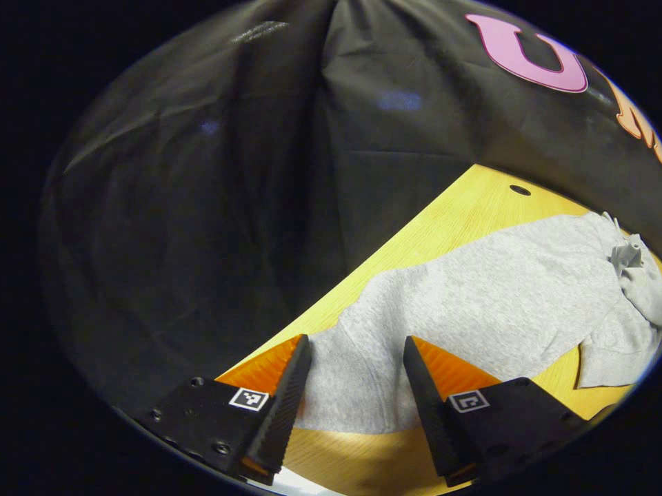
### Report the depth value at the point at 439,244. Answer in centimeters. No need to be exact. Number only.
22

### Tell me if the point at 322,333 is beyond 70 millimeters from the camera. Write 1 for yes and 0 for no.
1

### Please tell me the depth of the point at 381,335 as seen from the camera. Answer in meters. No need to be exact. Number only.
0.13

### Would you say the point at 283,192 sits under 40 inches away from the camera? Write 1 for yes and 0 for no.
1

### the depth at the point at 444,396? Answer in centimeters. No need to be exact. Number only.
6

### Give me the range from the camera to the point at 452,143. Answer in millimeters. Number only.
434

